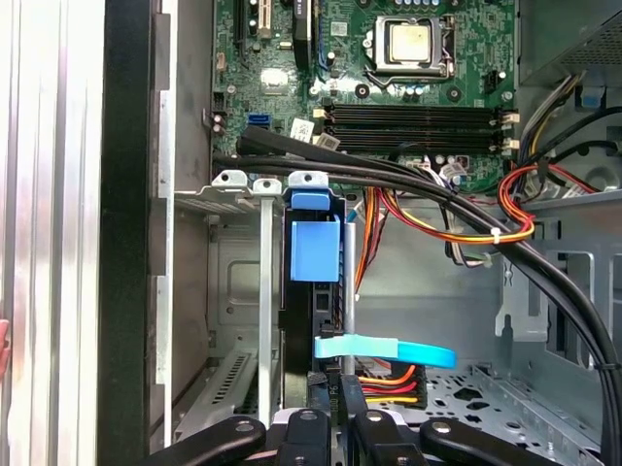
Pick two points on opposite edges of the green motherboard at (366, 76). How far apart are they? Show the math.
True size ≈ 24.6 cm
Edge pixels: (214, 76), (513, 76)
Apparent size = 513 − 214 = 299 px
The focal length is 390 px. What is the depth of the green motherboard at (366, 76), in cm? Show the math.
Depth = focal length × true size / apparent size = 390 × 24.6 / 299 = 32.1 cm
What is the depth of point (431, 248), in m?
0.329
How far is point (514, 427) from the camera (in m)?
0.228
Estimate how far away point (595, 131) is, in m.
0.323
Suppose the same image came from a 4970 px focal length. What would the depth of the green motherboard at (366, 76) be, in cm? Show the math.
Depth = focal length × true size / apparent size = 4970 × 24.6 / 299 = 408.9 cm
